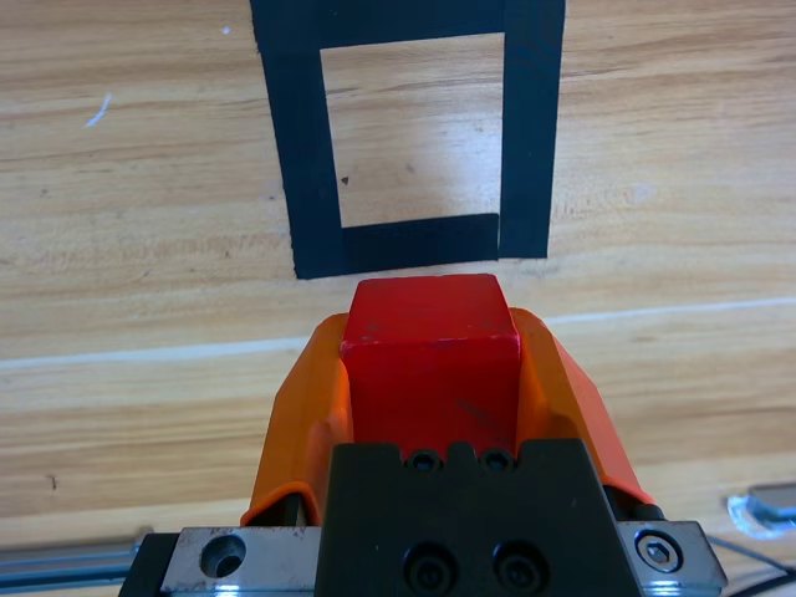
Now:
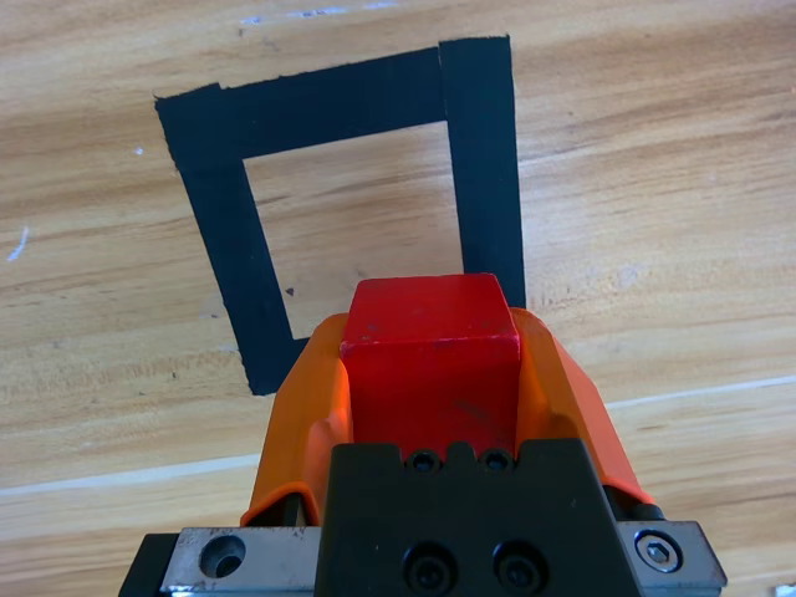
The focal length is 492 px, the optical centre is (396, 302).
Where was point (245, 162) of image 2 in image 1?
[322, 52]
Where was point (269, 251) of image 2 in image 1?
[331, 140]
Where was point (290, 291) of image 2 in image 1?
[345, 180]
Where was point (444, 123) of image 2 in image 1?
[502, 35]
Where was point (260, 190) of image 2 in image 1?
[332, 80]
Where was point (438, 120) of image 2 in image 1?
[497, 31]
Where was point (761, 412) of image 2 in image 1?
[736, 332]
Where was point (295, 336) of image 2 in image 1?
[343, 224]
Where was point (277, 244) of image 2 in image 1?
[340, 134]
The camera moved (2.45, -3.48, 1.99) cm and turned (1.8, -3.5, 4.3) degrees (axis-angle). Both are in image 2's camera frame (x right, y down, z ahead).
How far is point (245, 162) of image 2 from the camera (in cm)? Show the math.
Same point in image 1: (322, 52)
Lens distortion: small
Without the rotation = (322, 52) rotated by (-1.8, 3.5, -4.3) degrees = (336, 78)
Shift in x = 336 - 245 = 91 px
Pixels from centre = 336 - 396 = -60 px
Depth = (focal length × move right - pixels from centre × move ahead) / shift = (492 × 2.45 - (-60) × 1.99) / 91 = (1205.4 - (-119.4)) / 91 = 1324.8 / 91 = 14.6 cm
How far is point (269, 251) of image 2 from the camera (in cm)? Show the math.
Same point in image 1: (331, 140)
Lens distortion: small
Without the rotation = (331, 140) rotated by (-1.8, 3.5, -4.3) degrees = (351, 162)
Shift in y = 162 - 251 = -89 px
Pixels from centre = 162 - 302 = -140 px
Depth = (focal length × move down - pixels from centre × move ahead) / shift = (492 × (-3.48) - (-140) × 1.99) / (-89) = (-1712.16 - (-278.6)) / (-89) = -1433.56 / (-89) = 16.1 cm
